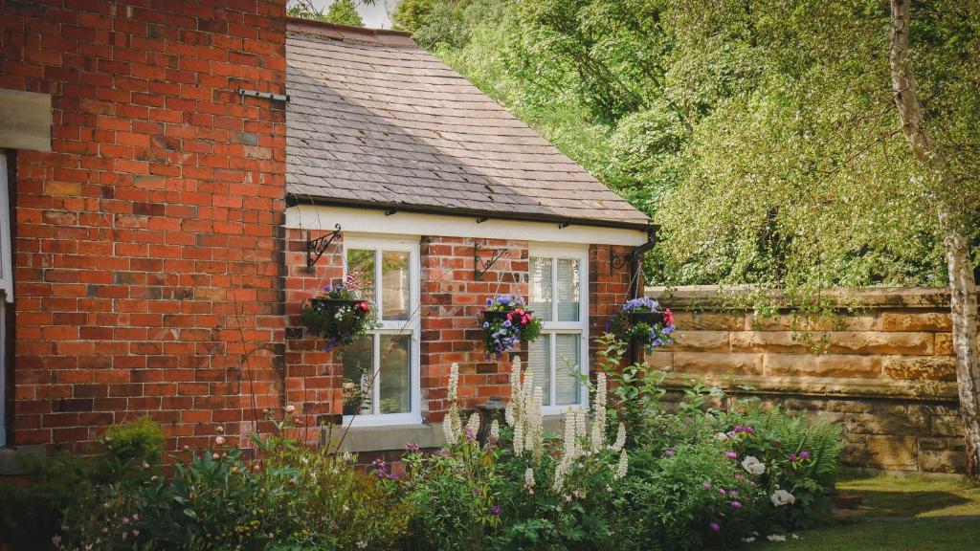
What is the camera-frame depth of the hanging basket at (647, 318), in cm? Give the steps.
Edge pixels: (628, 319), (663, 318)
True size across the view ≈ 38.8 cm
Size in the image = √((663 − 628)² + (319 − 318)²) = 35 px
Focal length ≈ 990 px
Depth = focal length × true size / size in the image = 990 × 38.8 / 35 = 1097.5 cm
